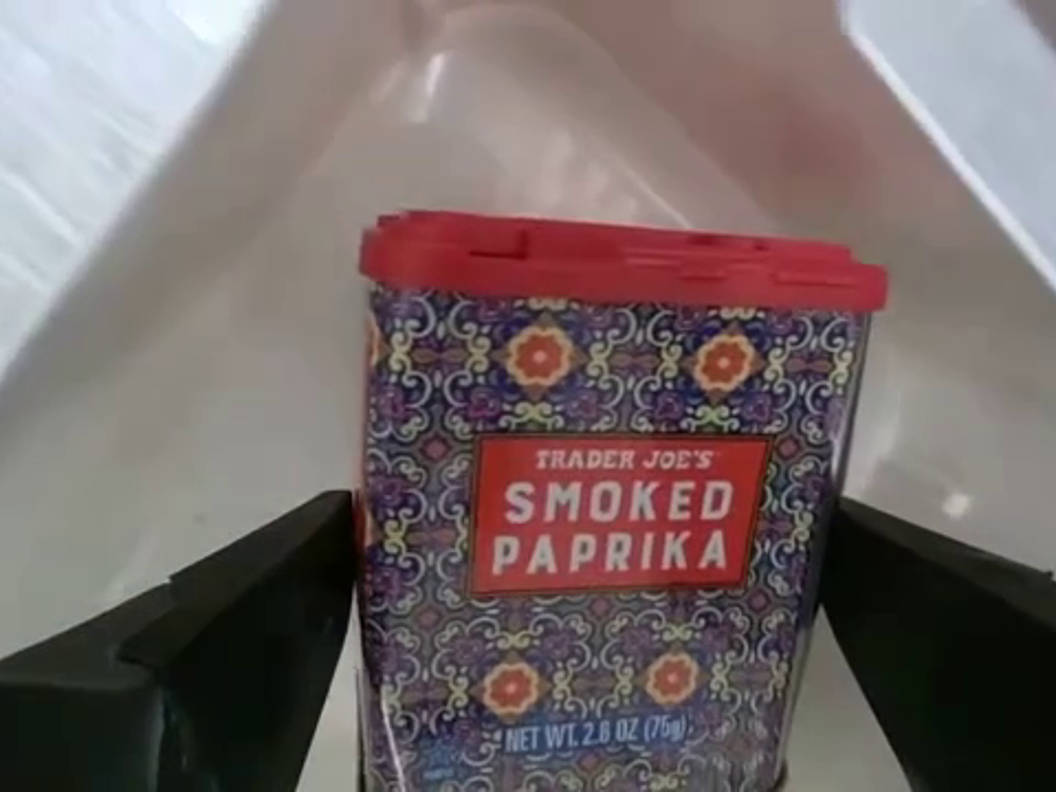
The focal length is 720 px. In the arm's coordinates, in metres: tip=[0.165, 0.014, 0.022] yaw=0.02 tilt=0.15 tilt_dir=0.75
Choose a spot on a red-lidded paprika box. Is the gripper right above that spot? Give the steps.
Red-lidded paprika box: pixel (610, 507)
Going straight down, the gripper lands at: (588, 524)
Offset right in the picture: about -0.002 m
Offset up in the picture: about 0.011 m
Picture right, in the arm's axes = (cos(yaw), sin(yaw)) = (cos(0.02), sin(0.02)) = (1.000, 0.020)
Picture up, in the arm's axes = (-sin(yaw), cos(yaw)) = (-0.020, 1.000)
Move = offset right * picture right + offset up * picture up = -0.002 * (1.000, 0.020) + 0.011 * (-0.020, 1.000) = (-0.002, 0.011) m
Target = tip + move = (0.165, 0.014) + (-0.002, 0.011) = (0.163, 0.025) m
Length of the move = sqrt((-0.002)^2 + 0.011^2) = 0.011 m
Lined up (within 0.02 m)? 0.011 < 0.02, so yes
